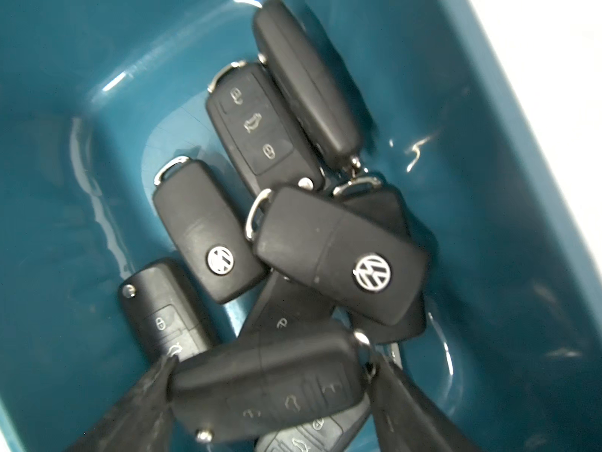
Distance of pixel x=432, y=312 from camera < 5.6 cm?
Answer:
No
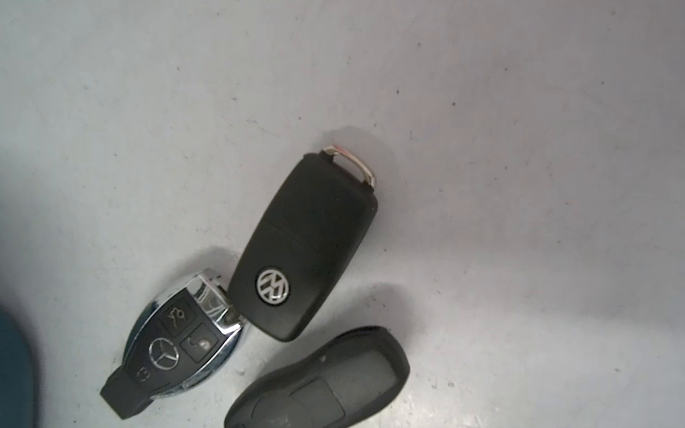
Distance of pixel x=390, y=294 from camera < 6 cm?
Answer:
No
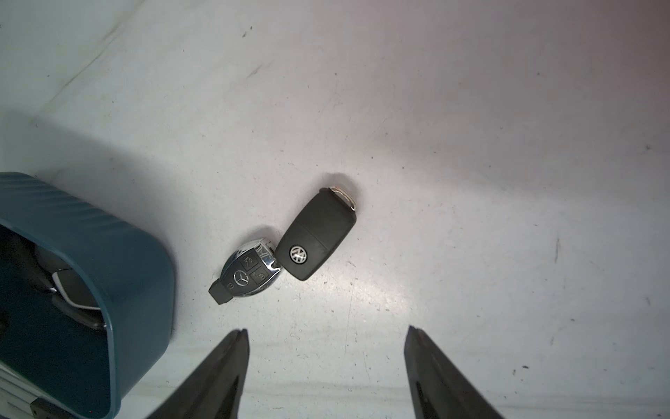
Distance of pixel x=556, y=36 from camera < 20 cm?
Answer:
Yes
